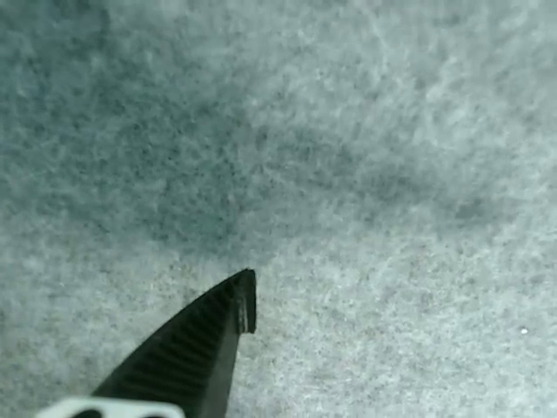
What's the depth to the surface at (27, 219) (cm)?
12.4 cm
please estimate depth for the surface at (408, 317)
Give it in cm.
13.6 cm
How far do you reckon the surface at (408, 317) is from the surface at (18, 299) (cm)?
13.2 cm
